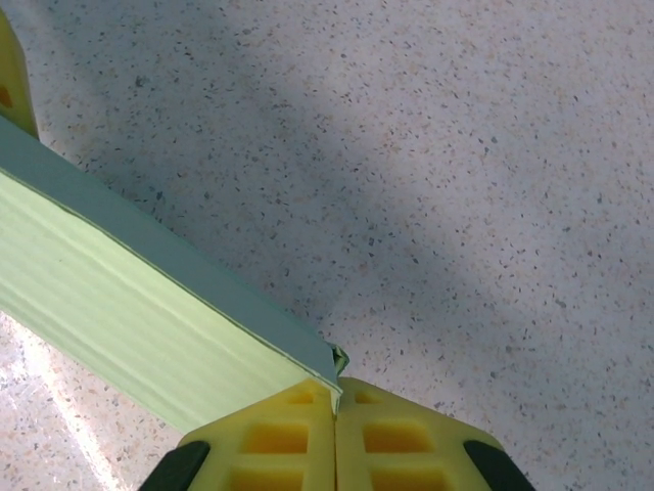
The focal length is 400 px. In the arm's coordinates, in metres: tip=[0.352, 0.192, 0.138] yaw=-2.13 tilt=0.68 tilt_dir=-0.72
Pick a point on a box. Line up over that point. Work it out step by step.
Box: pixel (134, 307)
Going straight down, the gripper lands at: (303, 362)
Error right in the picture ≈ -0.053 m
Error up in the picture ≈ 0.022 m
Picture right, in the arm's axes = (cos(yaw), sin(yaw)) = (cos(-2.13), sin(-2.13)) = (-0.531, -0.848)
Picture up, in the arm's axes = (-sin(yaw), cos(yaw)) = (0.848, -0.531)
Move = error right × picture right + error up × picture up = -0.053 × (-0.531, -0.848) + 0.022 × (0.848, -0.531) = (0.047, 0.033) m
Goal = tip + move = (0.352, 0.192) + (0.047, 0.033) = (0.399, 0.225) m
Length of the move = √(0.047² + 0.033²) = 0.057 m
Lined up before the move (within 0.02 m)? 0.057 ≥ 0.02, so no
